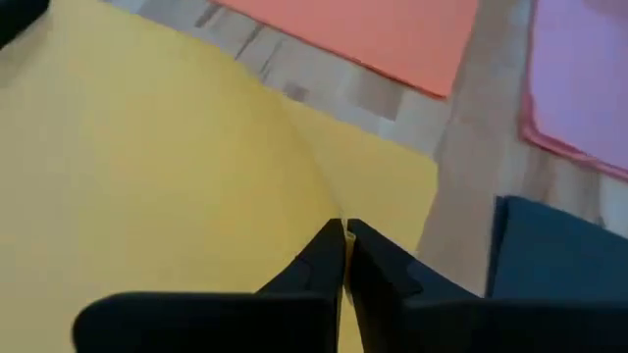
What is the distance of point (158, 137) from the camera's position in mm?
214

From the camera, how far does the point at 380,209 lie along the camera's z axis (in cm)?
22.3

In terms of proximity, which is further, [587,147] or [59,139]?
[587,147]

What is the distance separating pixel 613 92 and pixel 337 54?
0.264 meters

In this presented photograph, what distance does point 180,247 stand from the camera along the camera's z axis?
190mm

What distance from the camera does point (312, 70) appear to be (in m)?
0.267

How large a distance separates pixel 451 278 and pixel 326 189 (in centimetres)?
10.3

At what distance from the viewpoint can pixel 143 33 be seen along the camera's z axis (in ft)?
0.812

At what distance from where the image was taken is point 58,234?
0.185 m

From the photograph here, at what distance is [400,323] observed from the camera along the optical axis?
0.197 ft

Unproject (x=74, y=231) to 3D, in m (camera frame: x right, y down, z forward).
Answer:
(-0.144, 0.031, 0.187)

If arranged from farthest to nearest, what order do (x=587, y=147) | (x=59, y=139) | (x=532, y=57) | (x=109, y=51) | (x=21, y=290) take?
1. (x=532, y=57)
2. (x=587, y=147)
3. (x=109, y=51)
4. (x=59, y=139)
5. (x=21, y=290)

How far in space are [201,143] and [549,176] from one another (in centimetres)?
27.1

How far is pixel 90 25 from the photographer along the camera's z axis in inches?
9.53

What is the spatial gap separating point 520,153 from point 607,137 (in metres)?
0.088

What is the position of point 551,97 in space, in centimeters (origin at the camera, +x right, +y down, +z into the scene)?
(21.3, -7.4, 28.4)

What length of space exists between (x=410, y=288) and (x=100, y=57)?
10.69 inches

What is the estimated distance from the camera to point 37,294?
17.3 cm

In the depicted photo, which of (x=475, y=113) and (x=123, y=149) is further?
(x=475, y=113)

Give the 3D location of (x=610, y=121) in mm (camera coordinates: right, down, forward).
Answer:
(263, -52, 282)

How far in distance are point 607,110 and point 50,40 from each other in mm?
466

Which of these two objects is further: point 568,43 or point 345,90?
point 568,43

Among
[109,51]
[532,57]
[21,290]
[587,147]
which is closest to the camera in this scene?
[21,290]
